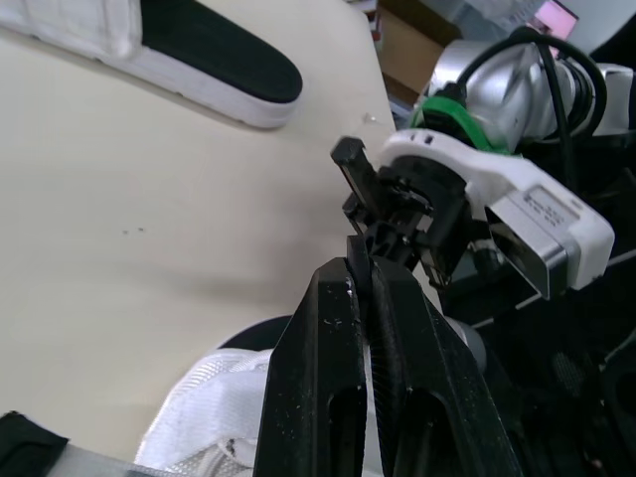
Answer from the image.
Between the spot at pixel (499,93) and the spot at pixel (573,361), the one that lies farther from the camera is the spot at pixel (573,361).
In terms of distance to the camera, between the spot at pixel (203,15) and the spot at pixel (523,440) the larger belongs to the spot at pixel (523,440).
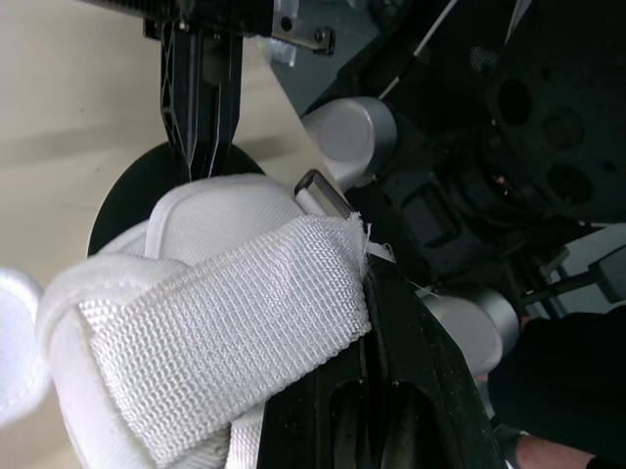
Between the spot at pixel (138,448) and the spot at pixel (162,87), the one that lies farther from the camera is the spot at pixel (162,87).
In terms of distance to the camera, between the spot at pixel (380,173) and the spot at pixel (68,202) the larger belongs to the spot at pixel (380,173).
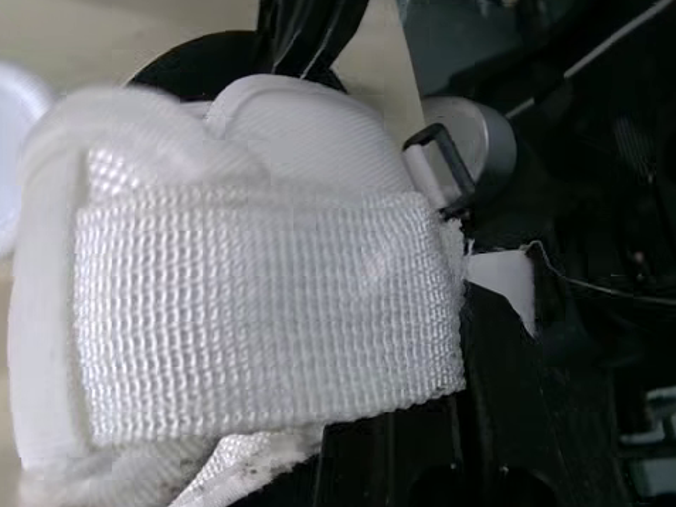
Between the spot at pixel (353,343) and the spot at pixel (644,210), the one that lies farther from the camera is the spot at pixel (644,210).
